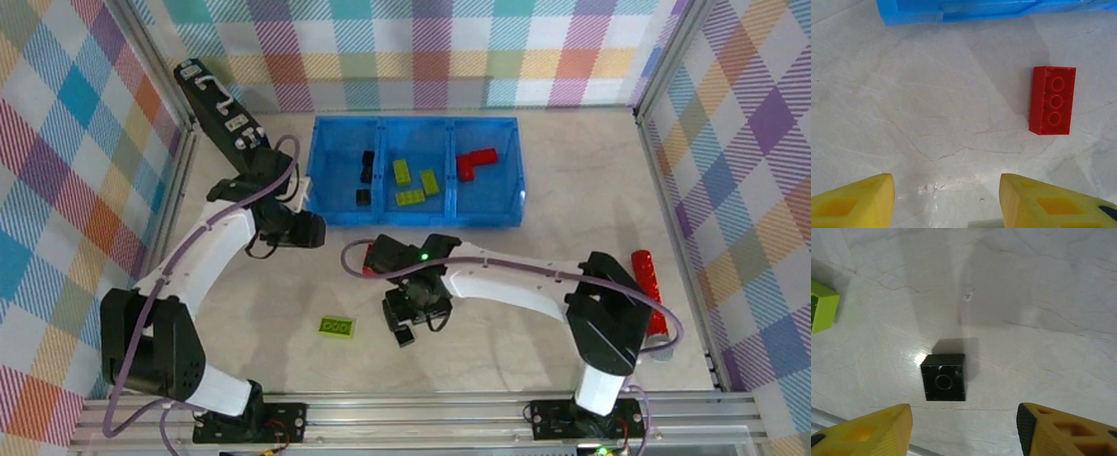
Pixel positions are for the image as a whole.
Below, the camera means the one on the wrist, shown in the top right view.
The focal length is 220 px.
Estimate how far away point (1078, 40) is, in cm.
22.0
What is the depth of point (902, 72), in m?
0.20
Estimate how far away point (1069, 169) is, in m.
0.24
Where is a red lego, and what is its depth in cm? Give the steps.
Pixel: (1052, 100)
Edges: (1048, 133), (1055, 66)
Apparent span = √((1055 - 1048)² + (133 - 66)²) = 67 px
Real span ≈ 6.3 cm
Distance from the camera = focal length × real span / apparent span = 220 × 6.3 / 67 = 20.7 cm
